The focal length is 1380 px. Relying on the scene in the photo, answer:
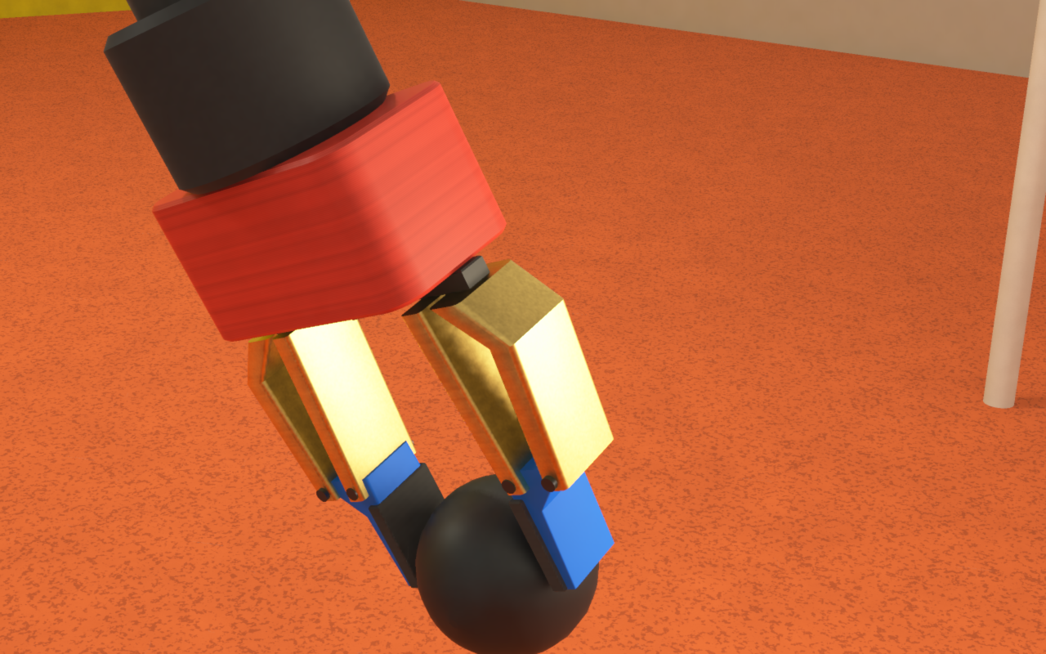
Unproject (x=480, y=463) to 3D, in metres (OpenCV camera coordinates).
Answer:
(-0.036, 0.114, 1.148)

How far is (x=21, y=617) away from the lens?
2.968 feet

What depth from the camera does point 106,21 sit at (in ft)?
12.880

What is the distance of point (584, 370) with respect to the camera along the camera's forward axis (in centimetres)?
37.9

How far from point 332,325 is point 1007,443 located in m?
0.935

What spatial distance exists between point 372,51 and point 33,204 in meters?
1.687

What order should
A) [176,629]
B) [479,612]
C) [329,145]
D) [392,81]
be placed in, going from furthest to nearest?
1. [392,81]
2. [176,629]
3. [479,612]
4. [329,145]

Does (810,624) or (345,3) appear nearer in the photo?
(345,3)

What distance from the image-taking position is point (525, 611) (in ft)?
1.317

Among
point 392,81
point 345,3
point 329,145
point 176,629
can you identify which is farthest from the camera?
point 392,81

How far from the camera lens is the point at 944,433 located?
123.2 centimetres

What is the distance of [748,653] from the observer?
2.900ft

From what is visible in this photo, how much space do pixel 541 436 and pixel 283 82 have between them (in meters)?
0.114

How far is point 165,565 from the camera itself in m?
0.975

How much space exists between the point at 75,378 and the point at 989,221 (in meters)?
1.287

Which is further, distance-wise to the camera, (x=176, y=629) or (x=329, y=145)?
(x=176, y=629)

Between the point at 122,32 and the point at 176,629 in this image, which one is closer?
the point at 122,32

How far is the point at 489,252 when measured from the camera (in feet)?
5.763

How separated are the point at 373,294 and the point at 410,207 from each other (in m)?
0.024

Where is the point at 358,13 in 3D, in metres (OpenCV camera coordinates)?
(-0.509, -0.970, 4.267)

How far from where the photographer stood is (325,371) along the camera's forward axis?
41.9 cm

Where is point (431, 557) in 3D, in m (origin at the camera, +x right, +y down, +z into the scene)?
(-0.027, 0.069, 0.411)

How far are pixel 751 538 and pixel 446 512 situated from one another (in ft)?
2.153
